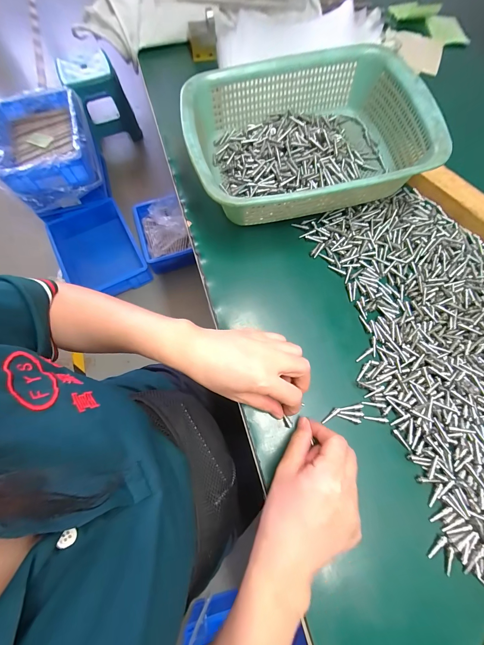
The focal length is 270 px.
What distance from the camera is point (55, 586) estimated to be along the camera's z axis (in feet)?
0.47

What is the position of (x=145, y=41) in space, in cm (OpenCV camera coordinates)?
(-16.9, -49.5, 47.6)

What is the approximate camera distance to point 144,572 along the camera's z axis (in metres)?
0.17

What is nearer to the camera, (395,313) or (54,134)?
(395,313)

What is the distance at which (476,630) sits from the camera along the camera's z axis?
9.07 inches

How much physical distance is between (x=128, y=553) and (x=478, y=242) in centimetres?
49.5

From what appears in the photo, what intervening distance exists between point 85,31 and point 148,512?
696 millimetres

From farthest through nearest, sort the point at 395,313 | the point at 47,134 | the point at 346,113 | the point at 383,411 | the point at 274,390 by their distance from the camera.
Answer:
the point at 47,134, the point at 346,113, the point at 395,313, the point at 383,411, the point at 274,390

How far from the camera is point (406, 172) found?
30.1cm

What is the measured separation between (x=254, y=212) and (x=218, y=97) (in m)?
0.18

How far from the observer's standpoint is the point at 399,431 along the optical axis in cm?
28.4

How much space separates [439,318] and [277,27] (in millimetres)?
583

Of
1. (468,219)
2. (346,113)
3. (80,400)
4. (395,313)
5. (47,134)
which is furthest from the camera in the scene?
(47,134)

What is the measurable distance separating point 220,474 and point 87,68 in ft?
4.76

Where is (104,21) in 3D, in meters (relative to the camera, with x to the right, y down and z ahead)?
(-0.217, -0.476, 0.427)

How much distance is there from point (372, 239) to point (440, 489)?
29.1 cm

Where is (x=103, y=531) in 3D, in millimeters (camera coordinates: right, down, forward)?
(-88, 132, 171)

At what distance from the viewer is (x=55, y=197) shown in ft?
3.33

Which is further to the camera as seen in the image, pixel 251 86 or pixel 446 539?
pixel 251 86

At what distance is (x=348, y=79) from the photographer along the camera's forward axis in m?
0.38

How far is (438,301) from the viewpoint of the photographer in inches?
13.02

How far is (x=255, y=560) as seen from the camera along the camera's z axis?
0.21 metres
